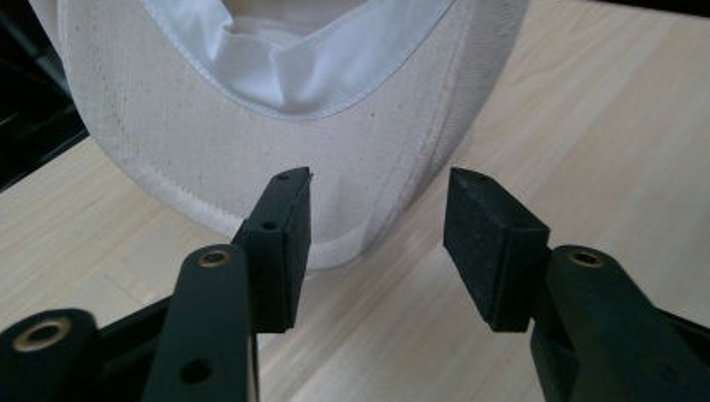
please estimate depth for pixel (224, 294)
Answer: Roughly 6.3 cm.
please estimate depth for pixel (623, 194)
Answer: Roughly 23.4 cm.
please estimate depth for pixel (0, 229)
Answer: Roughly 34.7 cm.
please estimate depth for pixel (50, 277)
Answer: Roughly 29.5 cm.
